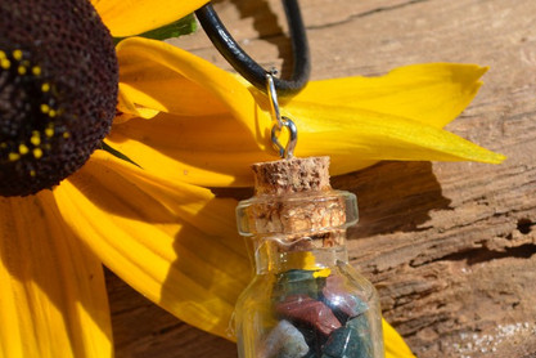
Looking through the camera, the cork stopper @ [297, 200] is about 16 cm away.
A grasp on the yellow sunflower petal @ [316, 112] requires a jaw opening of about 1 cm.
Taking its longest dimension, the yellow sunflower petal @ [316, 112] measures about 4 cm.
